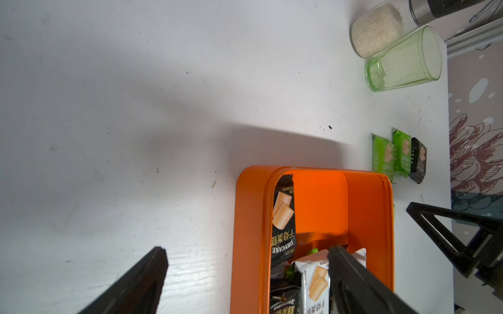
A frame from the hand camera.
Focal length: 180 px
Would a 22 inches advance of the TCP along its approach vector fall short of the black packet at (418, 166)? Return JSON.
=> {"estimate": false}
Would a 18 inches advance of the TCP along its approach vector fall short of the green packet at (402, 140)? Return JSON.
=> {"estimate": false}
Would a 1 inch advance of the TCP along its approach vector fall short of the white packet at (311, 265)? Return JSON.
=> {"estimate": true}
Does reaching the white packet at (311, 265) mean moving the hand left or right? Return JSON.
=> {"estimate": "right"}
